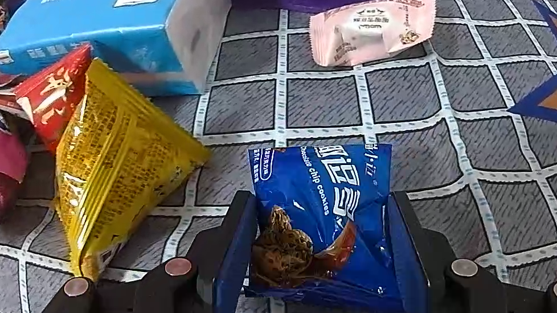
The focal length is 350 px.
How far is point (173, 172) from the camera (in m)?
0.143
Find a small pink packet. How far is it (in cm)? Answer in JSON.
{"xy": [369, 31], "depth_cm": 18.1}
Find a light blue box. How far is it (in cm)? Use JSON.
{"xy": [151, 12], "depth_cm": 14.9}
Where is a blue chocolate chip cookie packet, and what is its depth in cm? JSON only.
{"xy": [322, 246], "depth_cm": 10.5}
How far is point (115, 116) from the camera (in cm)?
11.9
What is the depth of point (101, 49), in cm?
15.3
